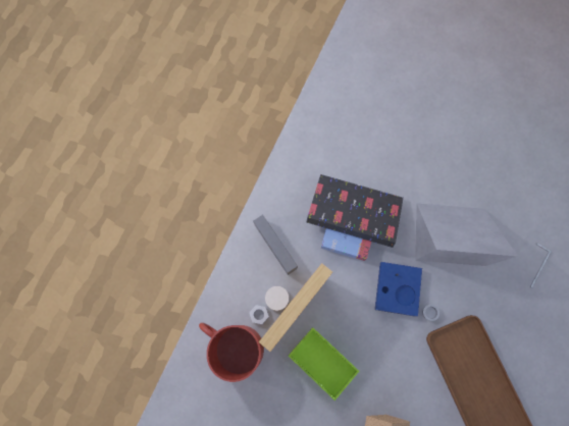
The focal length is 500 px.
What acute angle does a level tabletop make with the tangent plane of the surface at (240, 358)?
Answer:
about 0 degrees
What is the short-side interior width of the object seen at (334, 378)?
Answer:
about 0.06 metres
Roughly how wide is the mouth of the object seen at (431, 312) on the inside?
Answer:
about 0.02 metres
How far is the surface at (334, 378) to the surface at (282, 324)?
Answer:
about 0.20 metres
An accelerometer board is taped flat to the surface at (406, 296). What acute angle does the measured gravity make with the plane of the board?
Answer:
about 90 degrees
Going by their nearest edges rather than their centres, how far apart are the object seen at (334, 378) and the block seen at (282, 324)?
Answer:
about 0.03 metres
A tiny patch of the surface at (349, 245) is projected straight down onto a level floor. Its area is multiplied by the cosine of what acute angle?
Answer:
about 0 degrees
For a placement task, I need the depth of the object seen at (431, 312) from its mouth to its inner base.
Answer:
about 0.01 metres
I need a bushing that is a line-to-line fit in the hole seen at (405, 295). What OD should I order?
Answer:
about 0.04 metres
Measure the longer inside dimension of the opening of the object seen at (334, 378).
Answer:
about 0.11 metres
